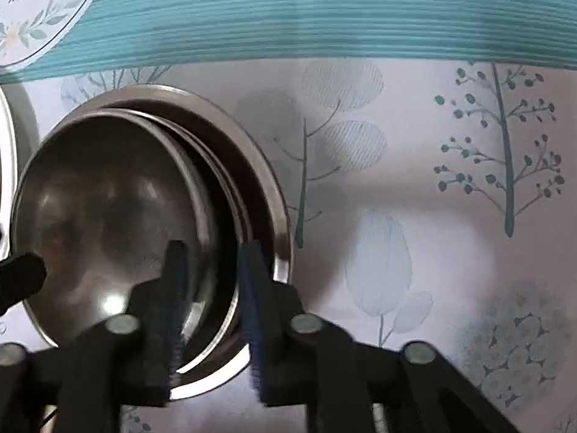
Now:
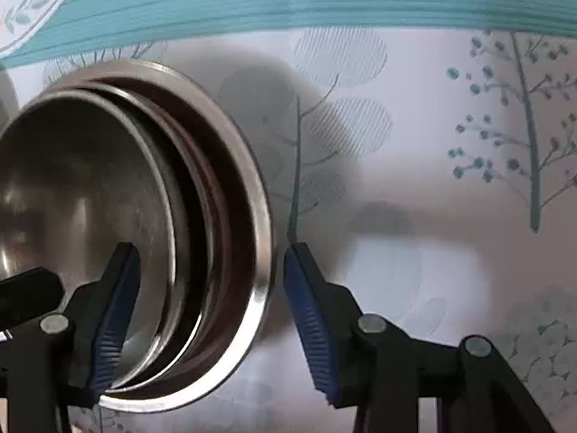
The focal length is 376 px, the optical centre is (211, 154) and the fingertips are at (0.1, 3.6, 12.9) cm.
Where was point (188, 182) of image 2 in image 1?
[220, 195]
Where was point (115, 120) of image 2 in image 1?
[152, 139]
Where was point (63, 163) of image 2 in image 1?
[97, 176]
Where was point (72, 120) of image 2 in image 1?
[106, 137]
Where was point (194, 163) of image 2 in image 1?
[223, 178]
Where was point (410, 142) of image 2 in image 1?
[401, 159]
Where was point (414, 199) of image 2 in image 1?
[405, 208]
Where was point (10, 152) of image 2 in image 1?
[46, 166]
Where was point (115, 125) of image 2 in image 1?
[151, 143]
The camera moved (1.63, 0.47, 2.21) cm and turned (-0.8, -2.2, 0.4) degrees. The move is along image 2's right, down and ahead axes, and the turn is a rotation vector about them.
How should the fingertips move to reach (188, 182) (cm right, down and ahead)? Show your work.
In image 1: (220, 195)
Lens distortion: small
With the camera's turn undone = (220, 195) rotated by (0.8, 2.2, -0.4) degrees = (235, 190)
Parallax in x = 235 − 188 = 47 px
Pixels from centre = 235 − 211 = 24 px
Depth = (focal length × move right − pixels from centre × move ahead) / parallax = (376 × 1.63 − 24 × 2.21) / 47 = (612.88 − 53.04) / 47 = 559.84 / 47 = 11.9 cm
Right of the camera = (x − centre x) × depth / focal length = (188 − 211) × 11.9 / 376 = -0.7 cm
Down from the camera = (y − centre y) × depth / focal length = (182 − 154) × 11.9 / 376 = 0.9 cm
From the fingertips = (right, down, depth) − fingertips = (-0.7, 0.9, 11.9) − (0.1, 3.6, 12.9) = (-0.8, -2.7, -1.0) cm
Would the fingertips close on that exact spot? no
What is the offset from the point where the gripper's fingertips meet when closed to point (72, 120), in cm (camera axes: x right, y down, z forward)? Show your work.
In image 1: (106, 137)
Lens distortion: too large to triangulate
Depth by eye ≈ 13.9 cm
Right of the camera ≈ -5.4 cm
Down from the camera ≈ -1.3 cm
From the fingertips = (right, down, depth) − fingertips = (-5.4, -1.3, 13.9) − (0.1, 3.6, 12.9) = (-5.5, -4.9, 1.0) cm
Would the fingertips close on that exact spot? no
